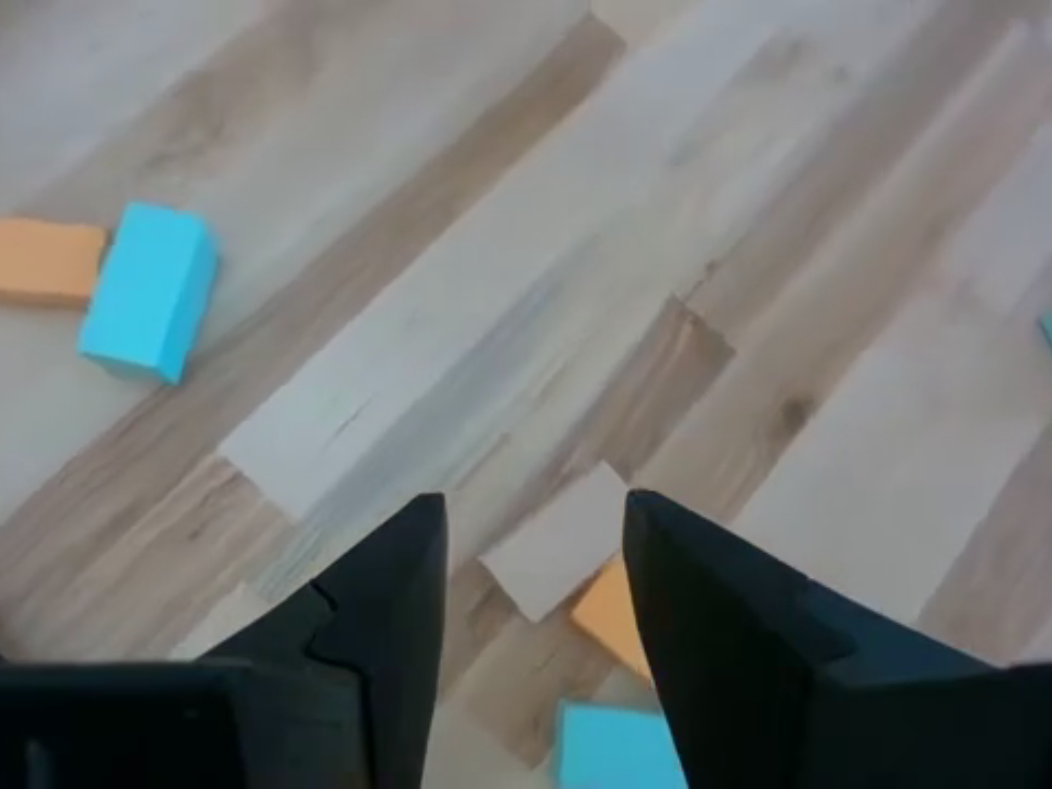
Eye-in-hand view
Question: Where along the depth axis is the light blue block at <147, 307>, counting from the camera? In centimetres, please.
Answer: 26.0

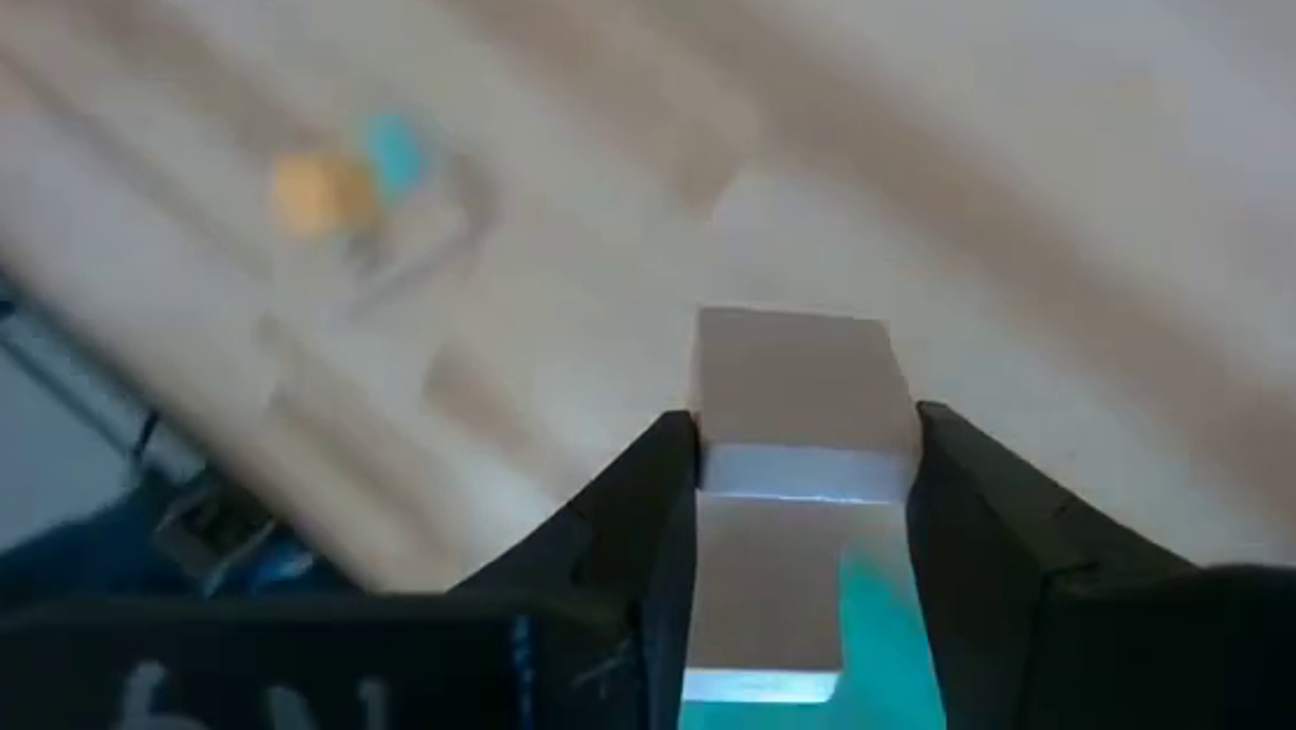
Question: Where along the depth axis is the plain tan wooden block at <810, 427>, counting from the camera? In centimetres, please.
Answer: 9.8

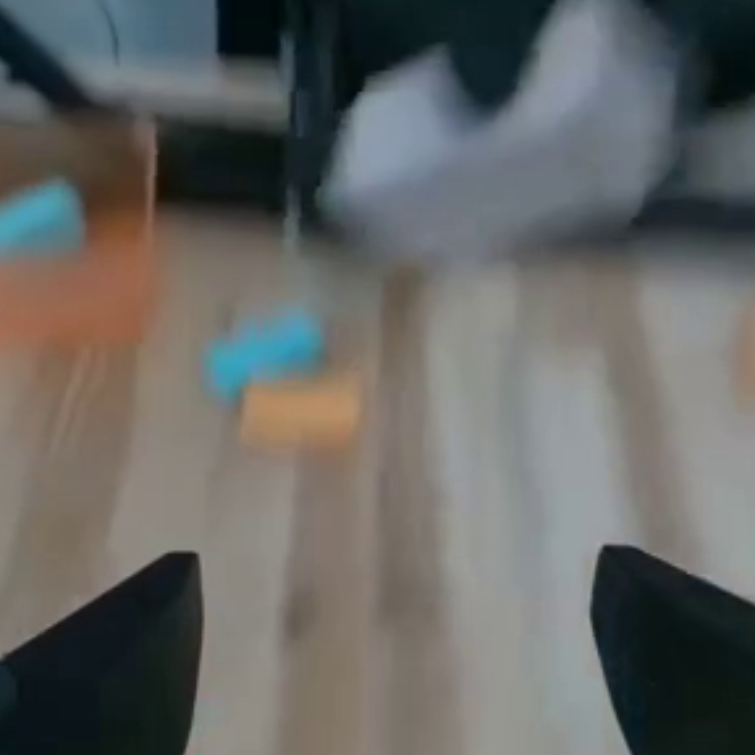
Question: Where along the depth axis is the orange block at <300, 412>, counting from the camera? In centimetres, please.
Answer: 46.4

